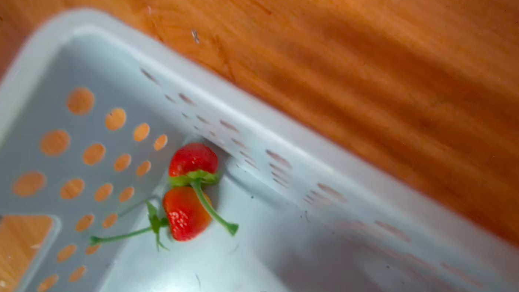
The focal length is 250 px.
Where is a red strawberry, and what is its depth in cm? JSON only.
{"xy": [188, 216], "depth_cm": 12.4}
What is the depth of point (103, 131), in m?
0.095
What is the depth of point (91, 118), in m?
0.088
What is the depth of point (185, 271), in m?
0.135
